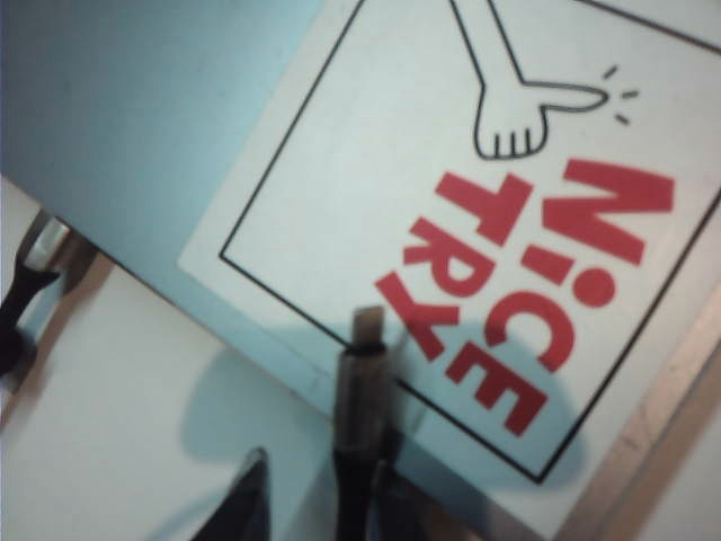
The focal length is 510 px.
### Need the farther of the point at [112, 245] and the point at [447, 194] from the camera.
It would be the point at [112, 245].

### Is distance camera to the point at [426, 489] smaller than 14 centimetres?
yes

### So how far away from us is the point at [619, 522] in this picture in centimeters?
Estimated at 9.8 centimetres.

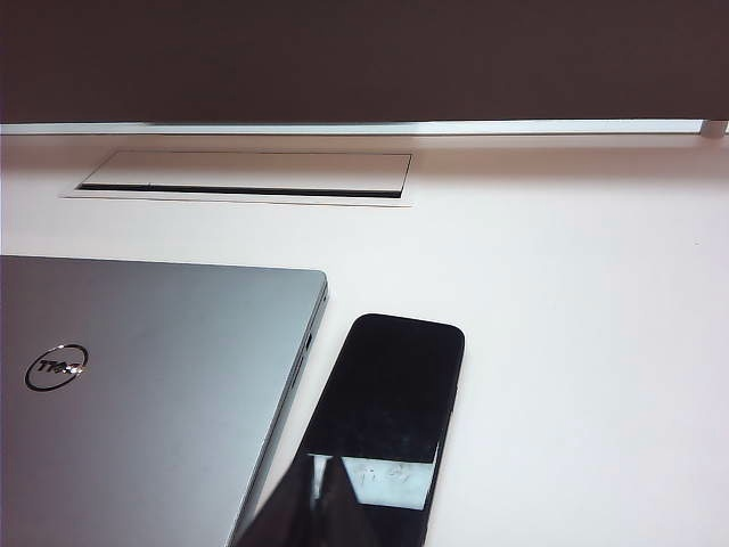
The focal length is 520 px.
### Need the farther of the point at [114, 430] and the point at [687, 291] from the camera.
It would be the point at [687, 291].

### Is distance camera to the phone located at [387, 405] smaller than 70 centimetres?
yes

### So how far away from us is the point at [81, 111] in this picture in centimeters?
Estimated at 67.6 centimetres.

